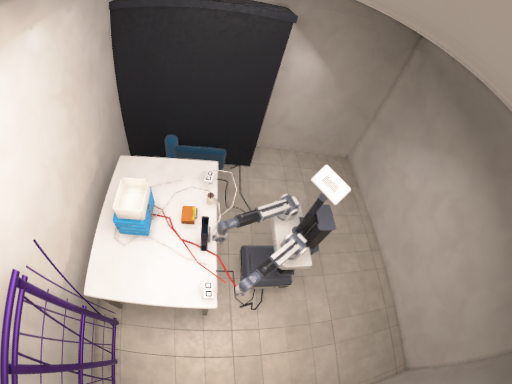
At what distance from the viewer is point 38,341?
88.7 cm

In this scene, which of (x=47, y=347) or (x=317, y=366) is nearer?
(x=47, y=347)

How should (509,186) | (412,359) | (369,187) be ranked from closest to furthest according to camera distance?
(509,186) < (412,359) < (369,187)

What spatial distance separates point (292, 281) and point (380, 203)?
6.115 ft

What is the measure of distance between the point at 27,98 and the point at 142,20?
142.5 centimetres

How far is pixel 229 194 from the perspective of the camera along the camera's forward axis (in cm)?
325.4

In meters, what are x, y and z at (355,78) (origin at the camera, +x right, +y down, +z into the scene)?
(1.427, -1.628, 2.937)

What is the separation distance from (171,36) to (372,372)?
14.576 ft

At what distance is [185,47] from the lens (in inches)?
80.57

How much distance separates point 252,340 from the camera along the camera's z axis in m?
2.194

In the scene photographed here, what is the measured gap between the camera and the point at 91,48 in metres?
1.474

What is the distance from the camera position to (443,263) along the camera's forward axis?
2068 millimetres

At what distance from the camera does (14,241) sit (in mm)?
856

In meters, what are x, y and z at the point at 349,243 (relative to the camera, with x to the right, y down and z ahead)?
(1.347, 0.742, 3.189)

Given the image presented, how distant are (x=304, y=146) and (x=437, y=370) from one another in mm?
3929

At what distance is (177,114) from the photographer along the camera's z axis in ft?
8.967

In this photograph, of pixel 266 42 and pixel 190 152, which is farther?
pixel 190 152

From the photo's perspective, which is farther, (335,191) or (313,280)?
(313,280)

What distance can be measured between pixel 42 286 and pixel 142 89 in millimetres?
2258

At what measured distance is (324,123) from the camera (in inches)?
142.68

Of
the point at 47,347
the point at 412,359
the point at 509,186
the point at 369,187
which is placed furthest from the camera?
the point at 369,187

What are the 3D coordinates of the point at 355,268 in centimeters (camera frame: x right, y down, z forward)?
(137.1, 105.4, 296.4)

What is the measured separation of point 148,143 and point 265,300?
256.2 centimetres
